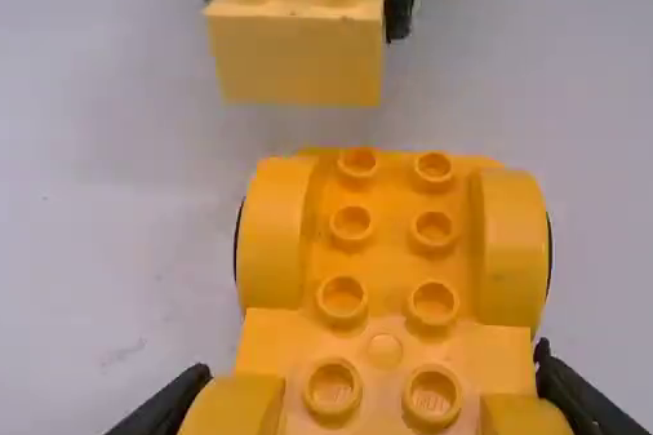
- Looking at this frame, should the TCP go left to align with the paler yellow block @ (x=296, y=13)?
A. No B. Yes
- B. Yes
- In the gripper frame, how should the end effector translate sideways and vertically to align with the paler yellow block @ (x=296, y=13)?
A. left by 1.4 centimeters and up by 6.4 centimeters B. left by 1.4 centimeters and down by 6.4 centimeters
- A. left by 1.4 centimeters and up by 6.4 centimeters
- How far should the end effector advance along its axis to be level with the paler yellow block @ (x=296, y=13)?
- 2.4 centimeters
